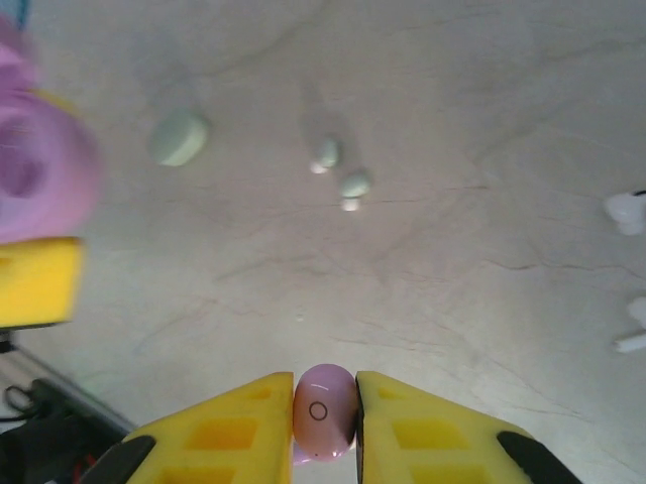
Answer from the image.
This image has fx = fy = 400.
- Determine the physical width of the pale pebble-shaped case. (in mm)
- 59 mm
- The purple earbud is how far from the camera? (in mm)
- 84 mm
